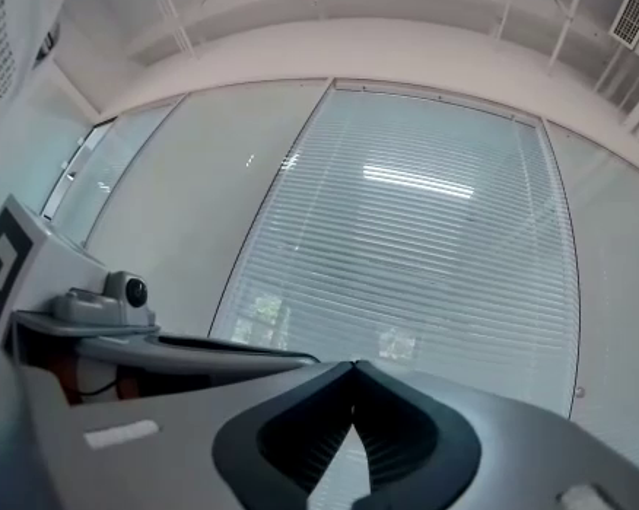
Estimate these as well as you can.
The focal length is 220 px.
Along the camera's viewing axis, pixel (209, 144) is 1003 millimetres out.
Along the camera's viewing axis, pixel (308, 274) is 655 millimetres out.
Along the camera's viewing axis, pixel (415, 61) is 951 millimetres out.
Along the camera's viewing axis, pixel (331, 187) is 749 millimetres out.
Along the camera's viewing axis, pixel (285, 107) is 981 millimetres out.
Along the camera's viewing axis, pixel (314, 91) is 990 millimetres out.
